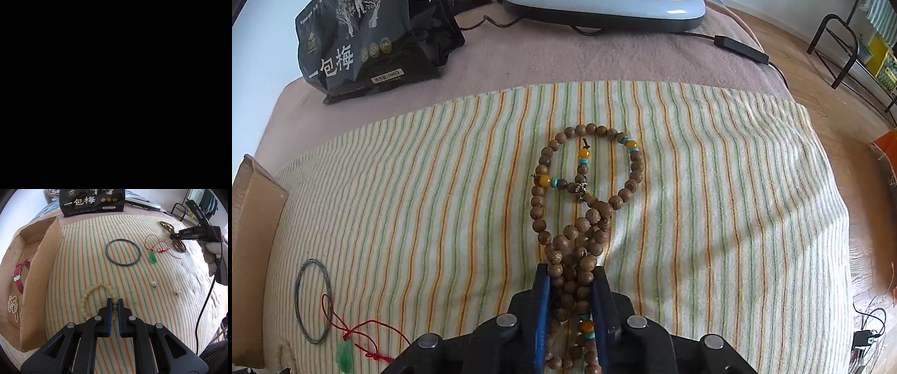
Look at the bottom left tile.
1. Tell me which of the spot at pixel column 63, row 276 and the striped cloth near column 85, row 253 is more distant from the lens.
striped cloth near column 85, row 253
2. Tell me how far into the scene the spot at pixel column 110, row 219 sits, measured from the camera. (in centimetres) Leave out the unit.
21.9
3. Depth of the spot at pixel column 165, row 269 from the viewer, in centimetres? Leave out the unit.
15.8
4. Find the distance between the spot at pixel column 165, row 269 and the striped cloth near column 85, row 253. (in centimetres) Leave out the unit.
16.3
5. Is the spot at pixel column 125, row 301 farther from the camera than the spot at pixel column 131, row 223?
No
